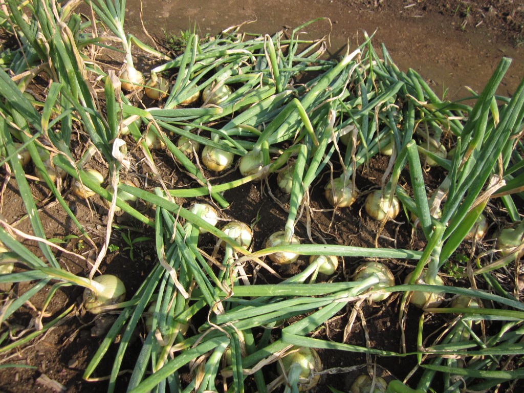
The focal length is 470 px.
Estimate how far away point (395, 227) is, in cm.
107.1
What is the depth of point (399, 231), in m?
1.068
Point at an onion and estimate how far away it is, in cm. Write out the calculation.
Pixel: (104, 293)
Edges: (84, 306), (122, 281)
Size in pixels = √((122 − 84)² + (306 − 281)²) = 45 px
Real size ≈ 8.7 cm
Depth = focal length × real size ÷ size in pixels = 470 × 8.7 ÷ 45 = 90.9 cm
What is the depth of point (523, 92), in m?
0.781
